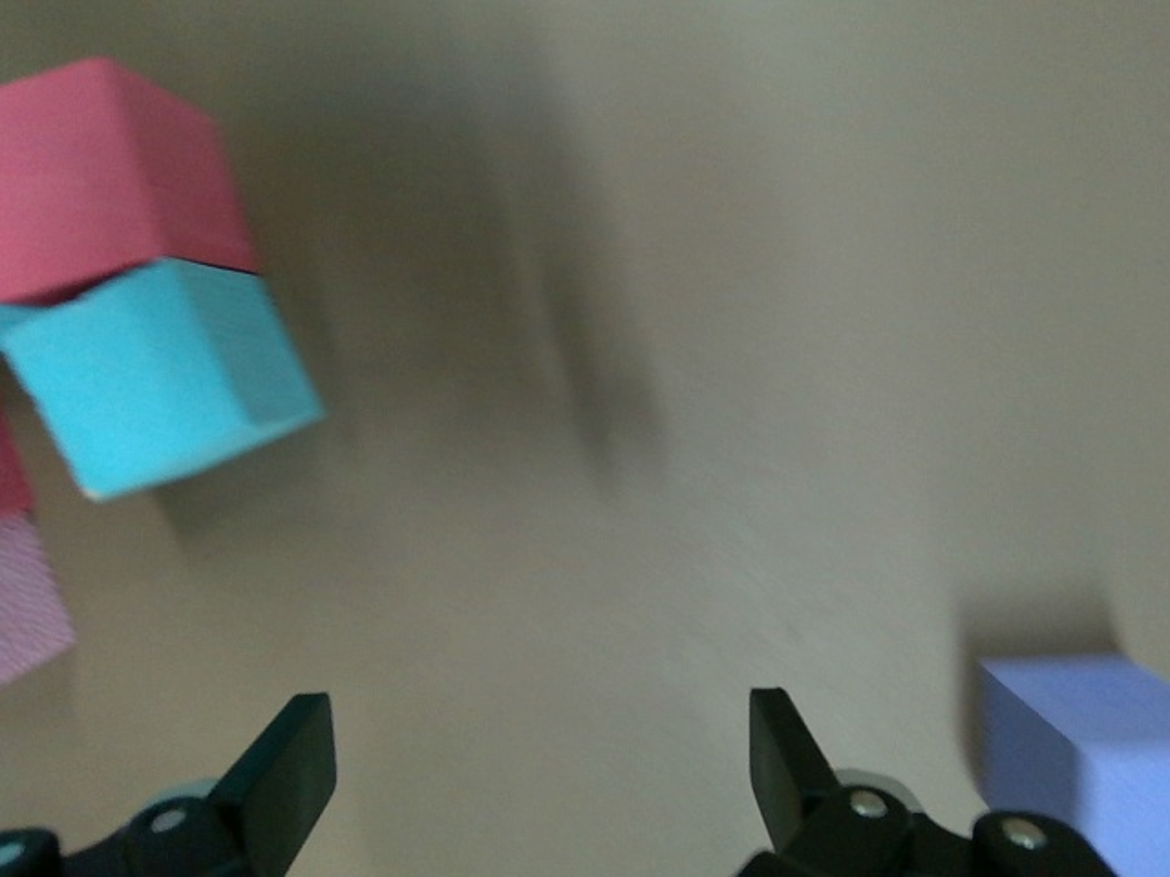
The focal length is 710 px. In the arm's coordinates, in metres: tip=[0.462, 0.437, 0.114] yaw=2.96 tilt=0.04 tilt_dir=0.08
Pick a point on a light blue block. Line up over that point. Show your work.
Light blue block: pixel (159, 375)
Where the gripper would land: (569, 555)
Error right in the image ≈ -0.118 m
Error up in the image ≈ 0.074 m
Image right, in the arm's axes = (cos(yaw), sin(yaw)) = (cos(2.96), sin(2.96)) = (-0.984, 0.181)
Image up, in the arm's axes = (-sin(yaw), cos(yaw)) = (-0.181, -0.984)
Move = error right * image right + error up * image up = -0.118 * (-0.984, 0.181) + 0.074 * (-0.181, -0.984) = (0.103, -0.094) m
Goal = tip + move = (0.462, 0.437) + (0.103, -0.094) = (0.565, 0.343) m
Distance to move = sqrt(0.103^2 + (-0.094)^2) = 0.139 m
Lined up to begin with (within 0.02 m)? 0.139 >= 0.02, so no
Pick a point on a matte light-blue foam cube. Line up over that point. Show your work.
Matte light-blue foam cube: pixel (1074, 726)
Where the gripper would land: (569, 555)
Error right in the image ≈ 0.175 m
Error up in the image ≈ -0.048 m
Image right, in the arm's axes = (cos(yaw), sin(yaw)) = (cos(2.96), sin(2.96)) = (-0.984, 0.181)
Image up, in the arm's axes = (-sin(yaw), cos(yaw)) = (-0.181, -0.984)
Move = error right * image right + error up * image up = 0.175 * (-0.984, 0.181) + (-0.048) * (-0.181, -0.984) = (-0.164, 0.079) m
Goal = tip + move = (0.462, 0.437) + (-0.164, 0.079) = (0.298, 0.516) m
Distance to move = sqrt((-0.164)^2 + 0.079^2) = 0.182 m
Lined up to begin with (within 0.02 m)? 0.182 >= 0.02, so no
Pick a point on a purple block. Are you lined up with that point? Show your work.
Purple block: pixel (33, 620)
Where the gripper would land: (569, 555)
Error right in the image ≈ -0.212 m
Error up in the image ≈ -0.024 m
Image right, in the arm's axes = (cos(yaw), sin(yaw)) = (cos(2.96), sin(2.96)) = (-0.984, 0.181)
Image up, in the arm's axes = (-sin(yaw), cos(yaw)) = (-0.181, -0.984)
Move = error right * image right + error up * image up = -0.212 * (-0.984, 0.181) + (-0.024) * (-0.181, -0.984) = (0.213, -0.015) m
Goal = tip + move = (0.462, 0.437) + (0.213, -0.015) = (0.675, 0.422) m
Distance to move = sqrt(0.213^2 + (-0.015)^2) = 0.214 m
Lined up (within 0.02 m)? 0.214 >= 0.02, so no
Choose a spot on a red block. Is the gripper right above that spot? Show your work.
Red block: pixel (116, 174)
Where the gripper would land: (569, 555)
Error right in the image ≈ -0.128 m
Error up in the image ≈ 0.133 m
Image right, in the arm's axes = (cos(yaw), sin(yaw)) = (cos(2.96), sin(2.96)) = (-0.984, 0.181)
Image up, in the arm's axes = (-sin(yaw), cos(yaw)) = (-0.181, -0.984)
Move = error right * image right + error up * image up = -0.128 * (-0.984, 0.181) + 0.133 * (-0.181, -0.984) = (0.102, -0.154) m
Goal = tip + move = (0.462, 0.437) + (0.102, -0.154) = (0.564, 0.283) m
Distance to move = sqrt(0.102^2 + (-0.154)^2) = 0.185 m
Lined up (within 0.02 m)? 0.185 >= 0.02, so no
